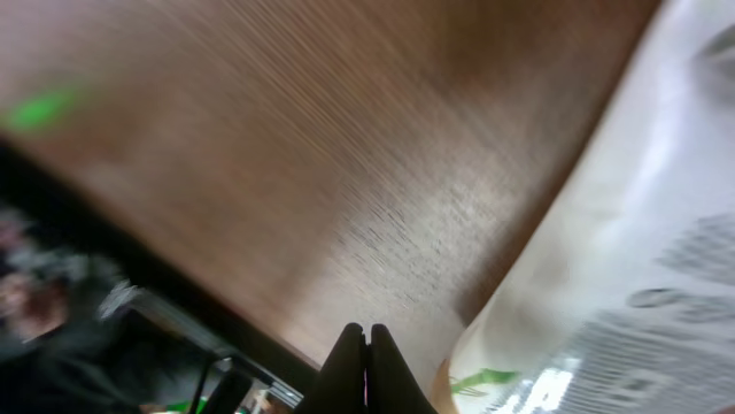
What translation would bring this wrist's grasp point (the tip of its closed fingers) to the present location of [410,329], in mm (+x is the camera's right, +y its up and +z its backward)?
(24, -28, -93)

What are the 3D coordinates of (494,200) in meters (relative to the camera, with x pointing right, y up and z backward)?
(0.039, 0.001, -0.113)

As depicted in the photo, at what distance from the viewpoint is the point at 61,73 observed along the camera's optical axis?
166 mm

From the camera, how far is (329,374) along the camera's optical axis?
67 millimetres

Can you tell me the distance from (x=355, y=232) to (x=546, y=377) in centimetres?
9.9

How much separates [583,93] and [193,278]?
0.894 feet

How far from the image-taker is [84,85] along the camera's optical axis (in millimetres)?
166

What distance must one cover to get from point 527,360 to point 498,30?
0.13 metres

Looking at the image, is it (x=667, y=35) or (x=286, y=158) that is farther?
(x=286, y=158)

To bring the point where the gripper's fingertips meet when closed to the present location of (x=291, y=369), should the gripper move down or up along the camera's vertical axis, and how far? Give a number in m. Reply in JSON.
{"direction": "down", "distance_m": 0.098}

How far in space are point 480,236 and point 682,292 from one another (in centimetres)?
5.7

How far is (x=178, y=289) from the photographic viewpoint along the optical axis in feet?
0.91

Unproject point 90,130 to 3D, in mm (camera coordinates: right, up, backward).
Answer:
(-142, 39, -191)

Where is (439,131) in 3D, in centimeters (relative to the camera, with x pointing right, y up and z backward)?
(2.1, 2.1, -10.5)

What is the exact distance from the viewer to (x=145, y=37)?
12.8 centimetres

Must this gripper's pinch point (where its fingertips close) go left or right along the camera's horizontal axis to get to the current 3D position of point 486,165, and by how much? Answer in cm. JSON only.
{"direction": "right", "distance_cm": 3.5}

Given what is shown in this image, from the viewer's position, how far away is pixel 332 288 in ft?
0.64

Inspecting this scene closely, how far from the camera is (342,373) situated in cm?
6.7

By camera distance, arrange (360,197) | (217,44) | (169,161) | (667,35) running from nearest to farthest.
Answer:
(667,35) → (217,44) → (360,197) → (169,161)

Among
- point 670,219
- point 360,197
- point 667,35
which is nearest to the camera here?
point 667,35

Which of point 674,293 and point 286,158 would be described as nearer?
point 674,293

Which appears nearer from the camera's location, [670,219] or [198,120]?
[670,219]

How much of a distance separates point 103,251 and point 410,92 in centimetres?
26.4

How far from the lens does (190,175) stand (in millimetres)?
179

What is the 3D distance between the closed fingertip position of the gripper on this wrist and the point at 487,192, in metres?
0.06

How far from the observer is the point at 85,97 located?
0.17 metres

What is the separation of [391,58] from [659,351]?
13.0 cm
